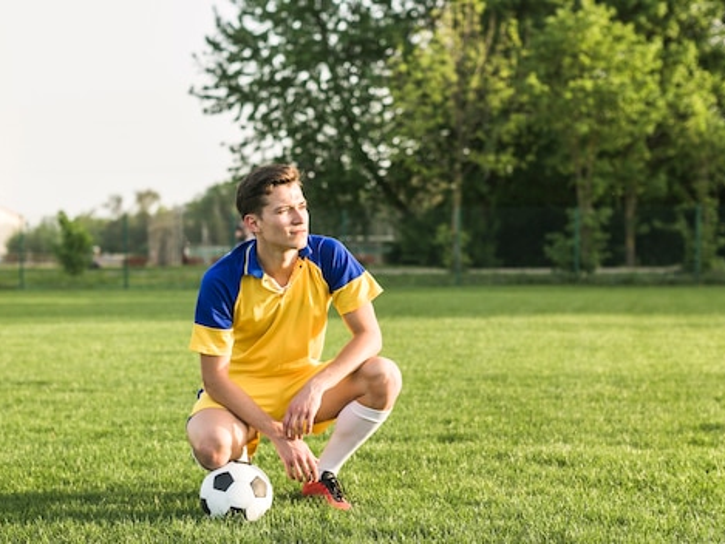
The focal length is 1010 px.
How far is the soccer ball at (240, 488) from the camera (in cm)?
381.8
